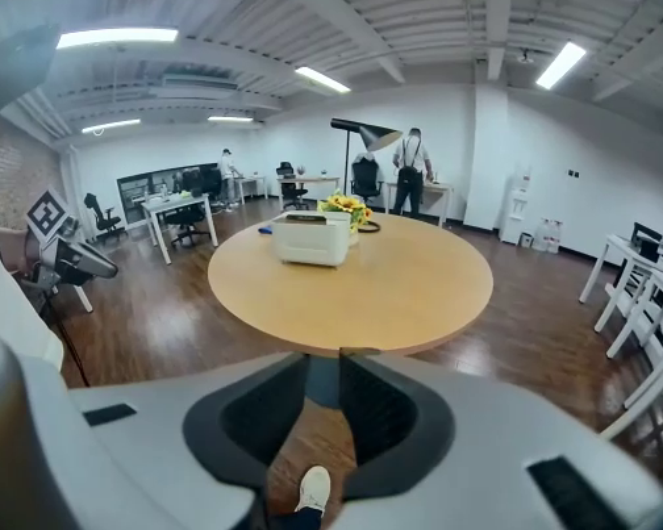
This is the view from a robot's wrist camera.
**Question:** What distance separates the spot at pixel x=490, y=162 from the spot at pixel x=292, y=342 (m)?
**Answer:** About 3.86 m

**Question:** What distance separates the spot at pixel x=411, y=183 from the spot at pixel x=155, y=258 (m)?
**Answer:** About 3.83 m

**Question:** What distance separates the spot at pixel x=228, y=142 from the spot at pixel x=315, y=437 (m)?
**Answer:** About 6.73 m

